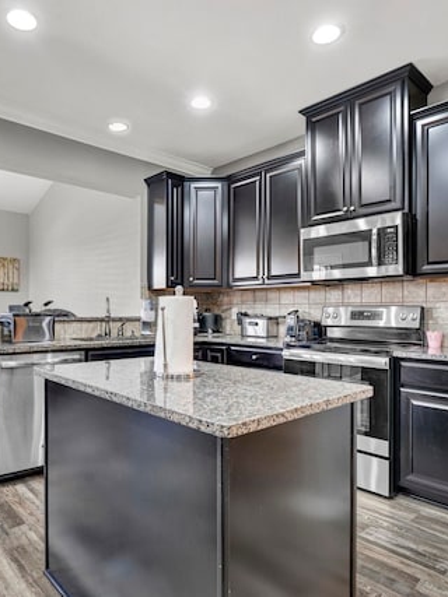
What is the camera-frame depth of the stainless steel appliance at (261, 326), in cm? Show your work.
Edges: (239, 325), (278, 327)
True size across the line of sight ≈ 35.7 cm
Size in the image = √((278 − 239)² + (327 − 325)²) = 39 px
Focal length ≈ 440 px
Distance = focal length × true size ÷ size in the image = 440 × 35.7 ÷ 39 = 402.8 cm
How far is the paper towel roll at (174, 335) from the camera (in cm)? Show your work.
Edges: (175, 294), (175, 377)
True size across the line of sight ≈ 31.6 cm
Size in the image = 377 − 294 = 83 px
Distance = focal length × true size ÷ size in the image = 440 × 31.6 ÷ 83 = 167.5 cm
